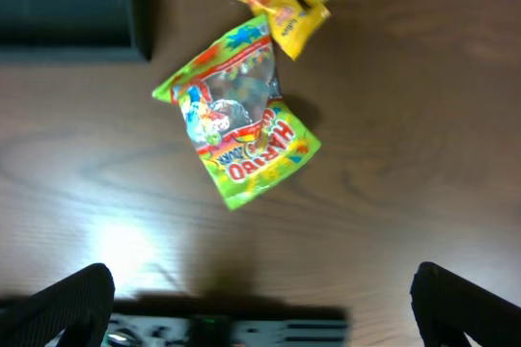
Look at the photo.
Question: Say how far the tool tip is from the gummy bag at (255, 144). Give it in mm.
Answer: 262

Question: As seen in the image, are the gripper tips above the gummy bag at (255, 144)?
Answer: no

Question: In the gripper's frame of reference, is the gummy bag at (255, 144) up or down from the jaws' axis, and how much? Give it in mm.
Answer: down by 45

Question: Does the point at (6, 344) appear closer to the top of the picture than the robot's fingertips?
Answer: no

